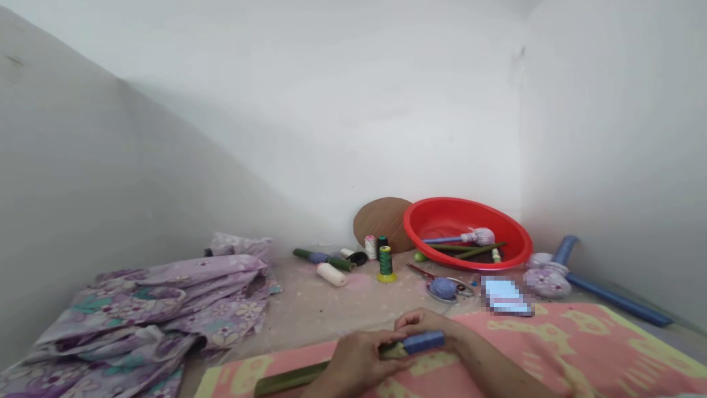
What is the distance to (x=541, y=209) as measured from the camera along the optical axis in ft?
2.63

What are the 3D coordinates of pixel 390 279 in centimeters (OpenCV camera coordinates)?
(10.6, 31.0, 58.6)

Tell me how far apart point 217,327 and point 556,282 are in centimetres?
70.4

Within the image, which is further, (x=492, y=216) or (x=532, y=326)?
(x=492, y=216)

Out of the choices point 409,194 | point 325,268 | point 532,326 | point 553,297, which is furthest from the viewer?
point 409,194

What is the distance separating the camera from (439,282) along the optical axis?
0.46 metres

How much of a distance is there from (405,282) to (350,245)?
11.84 inches

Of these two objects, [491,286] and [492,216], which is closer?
[491,286]

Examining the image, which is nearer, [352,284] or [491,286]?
[491,286]

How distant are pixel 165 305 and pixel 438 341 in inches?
19.02

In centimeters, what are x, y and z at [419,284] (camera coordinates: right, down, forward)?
(17.8, 31.0, 54.0)

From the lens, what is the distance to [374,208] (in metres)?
0.79

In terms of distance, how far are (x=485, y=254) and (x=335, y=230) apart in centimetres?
53.7

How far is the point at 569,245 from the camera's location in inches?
20.45

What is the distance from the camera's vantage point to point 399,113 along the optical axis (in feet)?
2.73

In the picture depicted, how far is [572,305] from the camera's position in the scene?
0.39 metres

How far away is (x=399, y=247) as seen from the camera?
819mm

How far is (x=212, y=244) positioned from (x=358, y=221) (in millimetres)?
433

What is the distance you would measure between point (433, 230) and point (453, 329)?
0.55 metres

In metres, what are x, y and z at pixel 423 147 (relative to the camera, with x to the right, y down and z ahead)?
(0.280, -0.269, 0.836)

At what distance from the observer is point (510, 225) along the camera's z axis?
0.65 m

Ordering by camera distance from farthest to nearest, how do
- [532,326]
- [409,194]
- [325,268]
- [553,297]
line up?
[409,194] → [325,268] → [553,297] → [532,326]

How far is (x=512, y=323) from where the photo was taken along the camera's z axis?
0.35m
